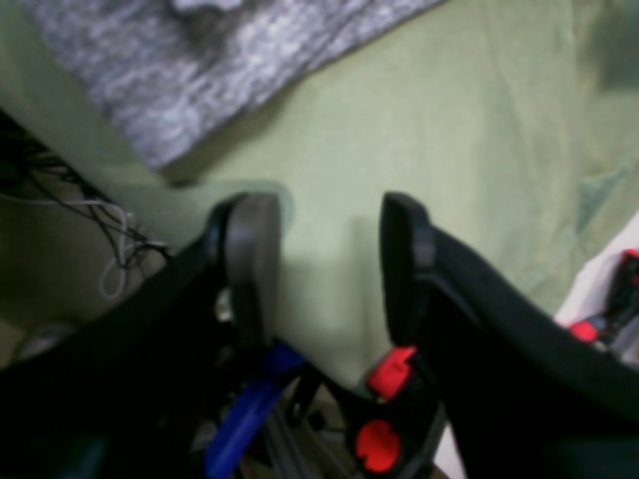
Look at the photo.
(1) Any idea how far the green table cloth @ (x=433, y=134) is from the spot at (x=465, y=175) (cm)? Reply in plain English.
Solution: Going straight from the green table cloth @ (x=433, y=134) to the spot at (x=465, y=175) covers 3.0 centimeters.
(2) camera to the spot at (x=267, y=165) distance pls
[cm] Reply in plain English.
Solution: The distance between the camera and the spot at (x=267, y=165) comes out to 12.5 centimeters.
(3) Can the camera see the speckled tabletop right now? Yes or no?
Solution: no
